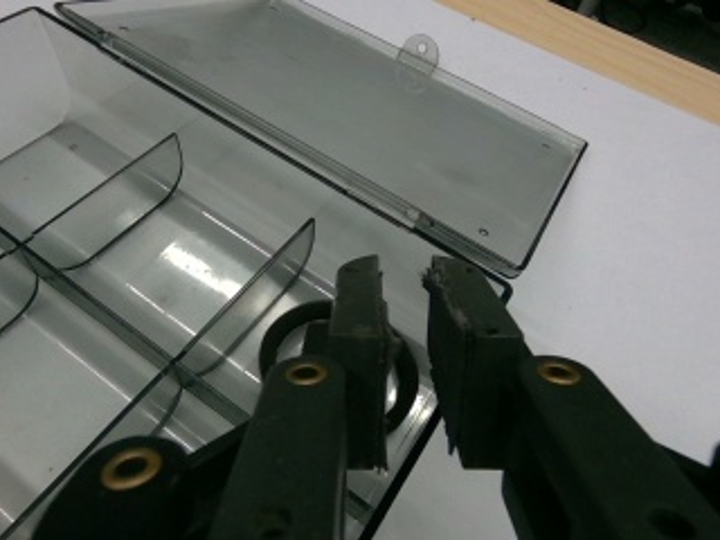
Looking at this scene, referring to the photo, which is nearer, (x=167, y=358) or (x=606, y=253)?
(x=167, y=358)

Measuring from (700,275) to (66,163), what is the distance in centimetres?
25.1

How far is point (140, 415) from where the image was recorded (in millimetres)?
123

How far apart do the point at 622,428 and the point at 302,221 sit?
14.0 centimetres

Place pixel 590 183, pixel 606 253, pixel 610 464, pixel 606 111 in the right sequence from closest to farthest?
pixel 610 464 < pixel 606 253 < pixel 590 183 < pixel 606 111

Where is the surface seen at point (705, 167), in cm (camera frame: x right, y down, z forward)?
(16.2, -4.8, 22.6)

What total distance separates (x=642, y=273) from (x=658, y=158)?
0.233 feet

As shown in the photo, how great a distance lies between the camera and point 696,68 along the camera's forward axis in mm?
313

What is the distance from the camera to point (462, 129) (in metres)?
0.222

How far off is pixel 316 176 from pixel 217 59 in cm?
12.9

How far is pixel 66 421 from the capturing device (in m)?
0.137

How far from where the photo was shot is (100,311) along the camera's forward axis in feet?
0.487

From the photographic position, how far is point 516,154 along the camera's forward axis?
21.8 centimetres

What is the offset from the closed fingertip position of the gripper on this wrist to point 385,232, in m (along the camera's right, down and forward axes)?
(0.000, -0.020, 0.071)

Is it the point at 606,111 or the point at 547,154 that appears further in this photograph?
the point at 606,111

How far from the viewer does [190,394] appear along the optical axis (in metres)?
0.143

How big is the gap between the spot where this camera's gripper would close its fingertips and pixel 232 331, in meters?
0.059

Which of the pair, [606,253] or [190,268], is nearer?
[190,268]

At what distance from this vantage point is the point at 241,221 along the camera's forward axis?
0.179 m

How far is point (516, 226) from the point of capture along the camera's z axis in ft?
0.639

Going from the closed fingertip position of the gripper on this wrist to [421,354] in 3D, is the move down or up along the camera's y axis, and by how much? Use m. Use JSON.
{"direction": "down", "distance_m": 0.021}

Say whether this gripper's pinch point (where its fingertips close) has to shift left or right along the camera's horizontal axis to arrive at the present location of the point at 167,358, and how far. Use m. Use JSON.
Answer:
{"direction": "left", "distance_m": 0.063}

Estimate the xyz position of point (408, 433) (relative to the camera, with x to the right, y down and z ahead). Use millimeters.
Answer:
(14, 48, 144)

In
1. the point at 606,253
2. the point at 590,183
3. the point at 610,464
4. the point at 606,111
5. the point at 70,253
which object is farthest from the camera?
the point at 606,111

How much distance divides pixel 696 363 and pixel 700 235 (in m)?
0.063

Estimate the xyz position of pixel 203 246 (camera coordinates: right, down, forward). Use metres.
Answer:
(-0.055, -0.008, 0.172)

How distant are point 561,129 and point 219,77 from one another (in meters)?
0.161
